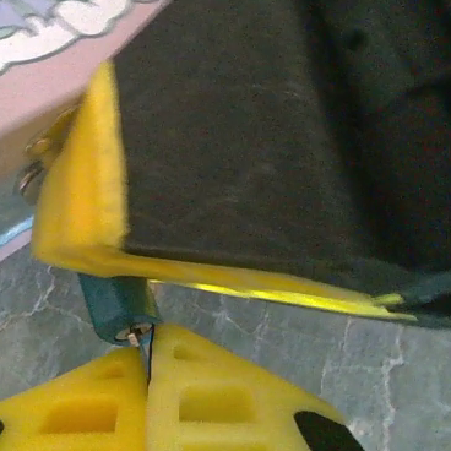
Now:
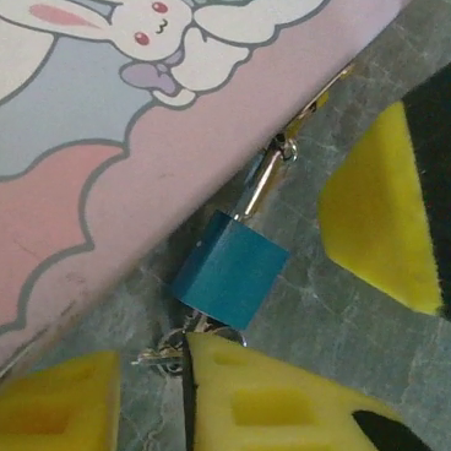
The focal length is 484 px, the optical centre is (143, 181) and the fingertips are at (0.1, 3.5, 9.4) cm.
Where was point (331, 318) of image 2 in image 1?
[244, 337]
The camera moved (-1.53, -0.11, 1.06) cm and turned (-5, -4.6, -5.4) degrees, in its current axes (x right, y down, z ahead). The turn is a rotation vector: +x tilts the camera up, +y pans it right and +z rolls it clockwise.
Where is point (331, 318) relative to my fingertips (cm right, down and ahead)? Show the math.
Same point in image 1: (244, 337)
Lens distortion: small
Without the rotation = (244, 337) rotated by (5, 4.6, 5.4) degrees = (269, 305)
Shift in x = 269 - 331 = -62 px
Pixels from centre = 269 - 143 = 126 px
Depth = (focal length · move right - pixels from centre · move ahead) / shift = (484 · (-1.53) - 126 · 1.06) / (-62) = (-740.52 - 133.56) / (-62) = -874.08 / (-62) = 14.1 cm
Right of the camera = (x - centre x) · depth / focal length = (331 - 143) · 14.1 / 484 = 5.5 cm
Down from the camera = (y - centre y) · depth / focal length = (318 - 181) · 14.1 / 484 = 4.0 cm
Offset = (right, down, depth) - fingertips = (5.5, 4.0, 14.1) - (0.1, 3.5, 9.4) = (5.4, 0.5, 4.7) cm
If I closed now, would that point be between the fingertips? no
